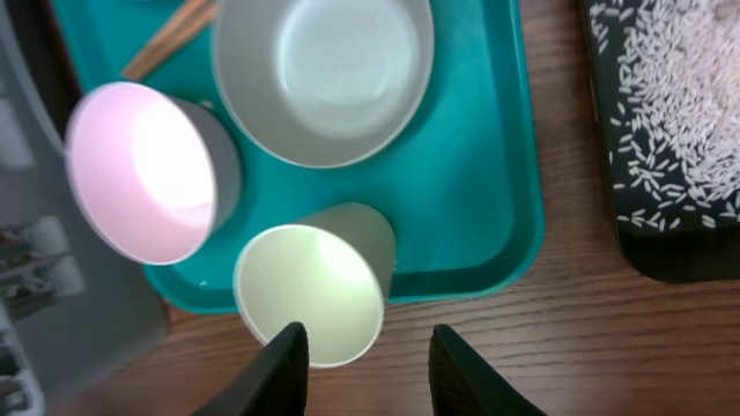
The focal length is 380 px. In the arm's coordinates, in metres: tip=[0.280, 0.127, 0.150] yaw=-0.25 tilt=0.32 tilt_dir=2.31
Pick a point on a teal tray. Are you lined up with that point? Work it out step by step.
Teal tray: at (451, 183)
Spot straight below the gripper: (432, 202)
Error right in the picture ≈ 0.011 m
Error up in the picture ≈ 0.013 m
Picture right, in the arm's axes = (cos(yaw), sin(yaw)) = (cos(-0.25), sin(-0.25)) = (0.969, -0.247)
Picture up, in the arm's axes = (-sin(yaw), cos(yaw)) = (0.247, 0.969)
Move = error right × picture right + error up × picture up = 0.011 × (0.969, -0.247) + 0.013 × (0.247, 0.969) = (0.014, 0.010) m
Goal = tip + move = (0.280, 0.127) + (0.014, 0.010) = (0.294, 0.137) m
Length of the move = √(0.014² + 0.010²) = 0.017 m
Lined up (within 0.02 m)? 0.017 < 0.02, so yes
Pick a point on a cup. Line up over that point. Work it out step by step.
Cup: at (317, 264)
Spot straight below the gripper: (432, 202)
Error right in the picture ≈ -0.063 m
Error up in the picture ≈ -0.034 m
Picture right, in the arm's axes = (cos(yaw), sin(yaw)) = (cos(-0.25), sin(-0.25)) = (0.969, -0.247)
Picture up, in the arm's axes = (-sin(yaw), cos(yaw)) = (0.247, 0.969)
Move = error right × picture right + error up × picture up = -0.063 × (0.969, -0.247) + (-0.034) × (0.247, 0.969) = (-0.069, -0.017) m
Goal = tip + move = (0.280, 0.127) + (-0.069, -0.017) = (0.211, 0.110) m
Length of the move = √((-0.069)² + (-0.017)²) = 0.071 m
Already lined up (within 0.02 m)? 0.071 ≥ 0.02, so no
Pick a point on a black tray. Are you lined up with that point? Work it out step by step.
Black tray: at (685, 254)
Spot straight below the gripper: (432, 202)
Error right in the picture ≈ 0.135 m
Error up in the picture ≈ -0.015 m
Picture right, in the arm's axes = (cos(yaw), sin(yaw)) = (cos(-0.25), sin(-0.25)) = (0.969, -0.247)
Picture up, in the arm's axes = (-sin(yaw), cos(yaw)) = (0.247, 0.969)
Move = error right × picture right + error up × picture up = 0.135 × (0.969, -0.247) + (-0.015) × (0.247, 0.969) = (0.127, -0.048) m
Goal = tip + move = (0.280, 0.127) + (0.127, -0.048) = (0.407, 0.079) m
Length of the move = √(0.127² + (-0.048)²) = 0.136 m
Lined up (within 0.02 m)? 0.136 ≥ 0.02, so no
